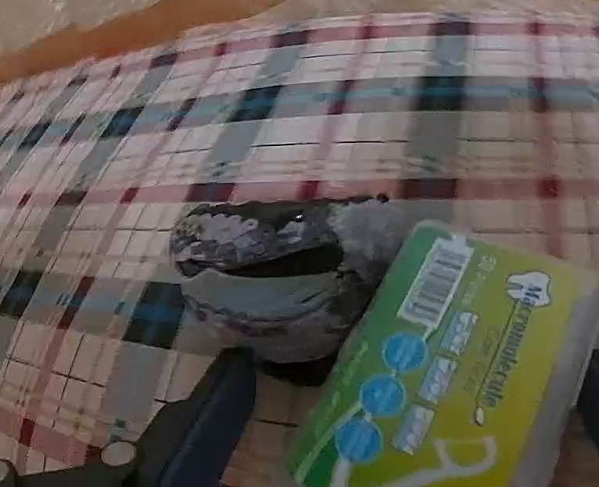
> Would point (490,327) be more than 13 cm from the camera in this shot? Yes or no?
No.
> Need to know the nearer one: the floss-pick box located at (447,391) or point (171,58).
floss-pick box located at (447,391)
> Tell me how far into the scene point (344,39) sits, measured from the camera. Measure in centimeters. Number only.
23
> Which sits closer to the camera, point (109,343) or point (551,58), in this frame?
point (109,343)
